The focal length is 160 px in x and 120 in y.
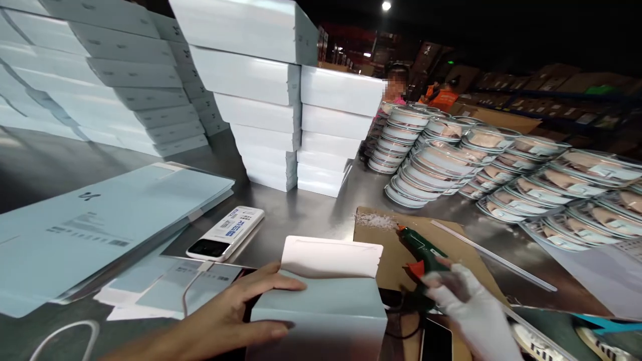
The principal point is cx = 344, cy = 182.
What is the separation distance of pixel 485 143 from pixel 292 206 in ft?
2.106

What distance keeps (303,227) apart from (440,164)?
48.1 cm

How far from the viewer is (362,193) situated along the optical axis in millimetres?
731

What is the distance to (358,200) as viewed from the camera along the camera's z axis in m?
0.719

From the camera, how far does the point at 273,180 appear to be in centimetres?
47.5

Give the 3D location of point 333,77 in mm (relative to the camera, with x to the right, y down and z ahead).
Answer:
(-17, -214, 245)

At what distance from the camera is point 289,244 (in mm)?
221

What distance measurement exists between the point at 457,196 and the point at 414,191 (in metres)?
0.336

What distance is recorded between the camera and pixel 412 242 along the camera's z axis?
1.254 ft

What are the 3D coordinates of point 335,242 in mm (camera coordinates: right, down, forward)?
(-12, 112, 222)

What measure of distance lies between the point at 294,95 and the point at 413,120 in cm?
44.2

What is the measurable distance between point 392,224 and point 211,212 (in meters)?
0.486

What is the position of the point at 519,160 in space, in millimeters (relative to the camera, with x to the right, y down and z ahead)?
(560, -90, 510)

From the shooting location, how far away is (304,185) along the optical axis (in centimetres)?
66.1

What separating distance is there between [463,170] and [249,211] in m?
0.546

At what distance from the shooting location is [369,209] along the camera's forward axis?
0.494 m

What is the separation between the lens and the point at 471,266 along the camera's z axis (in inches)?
14.97

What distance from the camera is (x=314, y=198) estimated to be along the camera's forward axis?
1.750 feet
